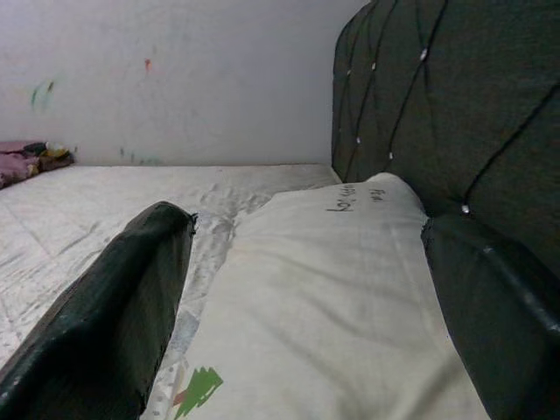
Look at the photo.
Along the viewing direction, how far away is the point at (510, 99)? approx. 345 mm
From where this photo was taken, how far away is the point at (433, 158)? approx. 508 mm
distance camera the point at (347, 44) approx. 1075 mm
Compare the depth of the point at (31, 221) and the point at (244, 393); which is closer to the camera? the point at (244, 393)
i need the depth for the point at (318, 197) approx. 498 mm
Estimate the camera's range to the point at (351, 399). approx. 198 mm
